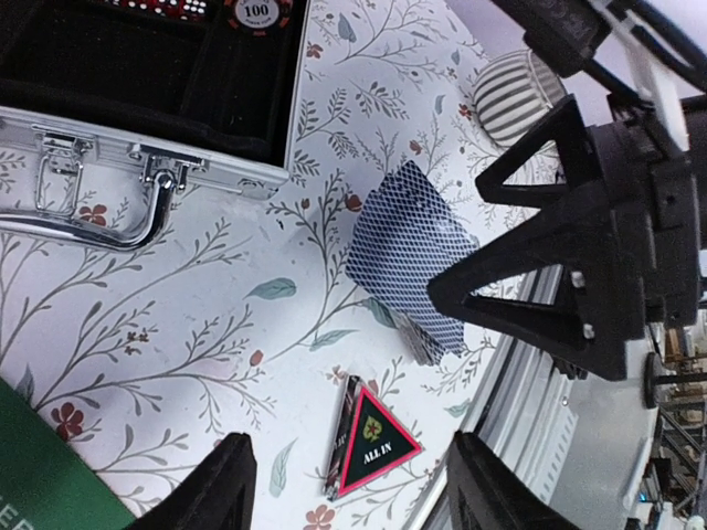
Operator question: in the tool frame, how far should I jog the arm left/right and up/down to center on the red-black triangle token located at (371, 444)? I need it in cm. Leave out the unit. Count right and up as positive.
(1.1, -7.9)
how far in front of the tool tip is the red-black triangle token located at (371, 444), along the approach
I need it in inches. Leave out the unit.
2.4
